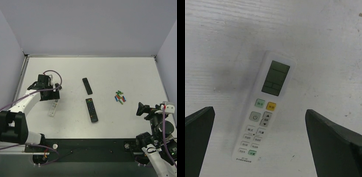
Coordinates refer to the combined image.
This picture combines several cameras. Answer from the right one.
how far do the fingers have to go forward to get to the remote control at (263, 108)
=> 3.3 cm.
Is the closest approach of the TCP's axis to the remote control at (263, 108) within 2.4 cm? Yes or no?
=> No.
